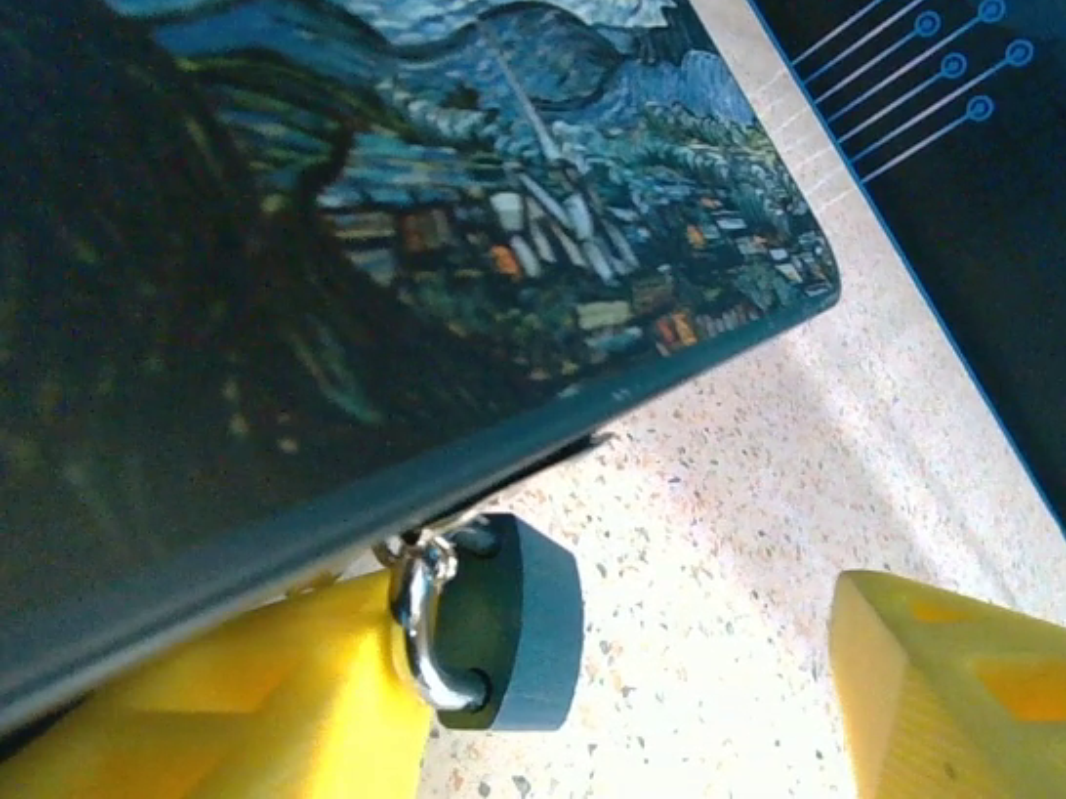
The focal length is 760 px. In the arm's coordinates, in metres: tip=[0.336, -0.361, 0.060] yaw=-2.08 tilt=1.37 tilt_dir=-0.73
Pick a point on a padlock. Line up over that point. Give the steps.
Padlock: pixel (510, 618)
Spot straight below the gripper: (408, 701)
Error right in the picture ≈ -0.015 m (measured in the arm's xy plane; from this camera angle, the point appears right of the landing spot)
Error up in the picture ≈ -0.005 m (measured in the arm's xy plane; from this camera angle, the point appears above the landing spot)
Picture right, in the arm's axes = (cos(yaw), sin(yaw)) = (cos(-2.08), sin(-2.08)) = (-0.487, -0.873)
Picture up, in the arm's axes = (-sin(yaw), cos(yaw)) = (0.873, -0.487)
Move = error right × picture right + error up × picture up = -0.015 × (-0.487, -0.873) + (-0.005) × (0.873, -0.487) = (0.003, 0.016) m
New position = tip + move = (0.336, -0.361) + (0.003, 0.016) = (0.339, -0.345) m
Length of the move = √(0.003² + 0.016²) = 0.016 m
Already lined up (within 0.02 m)? 0.016 < 0.02, so yes
